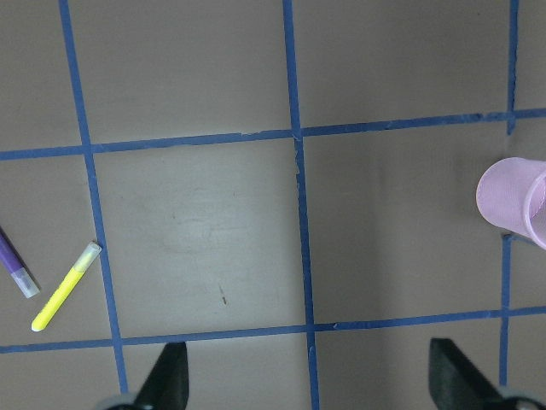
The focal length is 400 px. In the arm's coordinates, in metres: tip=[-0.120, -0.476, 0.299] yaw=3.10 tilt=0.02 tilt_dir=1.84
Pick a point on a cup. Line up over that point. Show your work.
Cup: at (510, 192)
Going straight down, the gripper lands at: (285, 219)
Error right in the image ≈ 0.222 m
Error up in the image ≈ 0.033 m
Image right, in the arm's axes = (cos(yaw), sin(yaw)) = (cos(3.10), sin(3.10)) = (-0.999, 0.042)
Image up, in the arm's axes = (-sin(yaw), cos(yaw)) = (-0.042, -0.999)
Move = error right * image right + error up * image up = 0.222 * (-0.999, 0.042) + 0.033 * (-0.042, -0.999) = (-0.223, -0.024) m
Goal = tip + move = (-0.120, -0.476) + (-0.223, -0.024) = (-0.343, -0.500) m
Distance to move = sqrt((-0.223)^2 + (-0.024)^2) = 0.224 m
Lined up already (within 0.02 m)? 0.224 >= 0.02, so no
